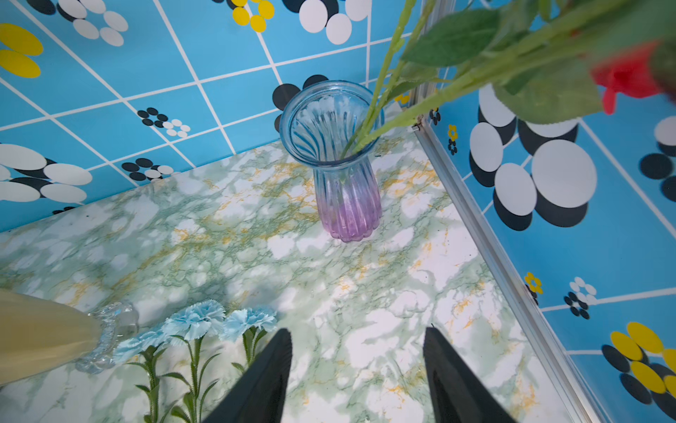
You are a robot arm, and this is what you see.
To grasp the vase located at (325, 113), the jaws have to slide left.
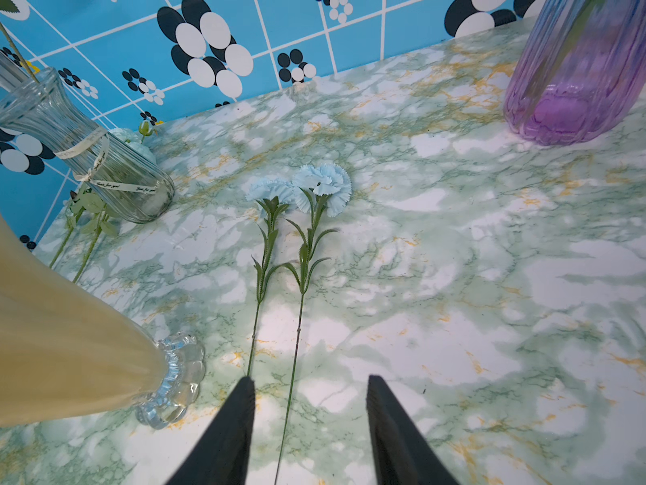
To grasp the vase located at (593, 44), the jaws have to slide right.
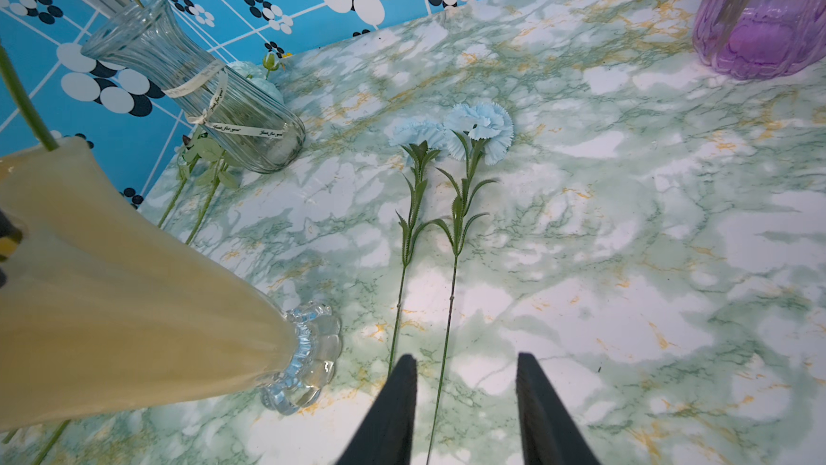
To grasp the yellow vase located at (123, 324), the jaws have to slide left.
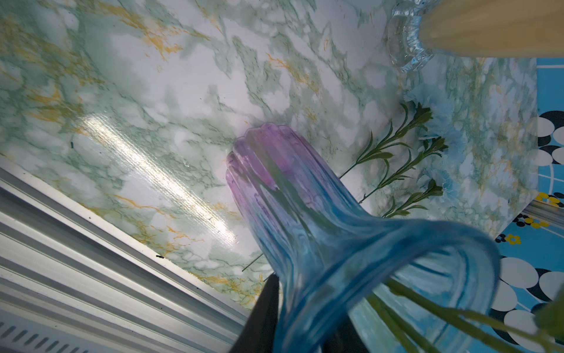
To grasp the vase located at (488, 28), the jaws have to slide right.
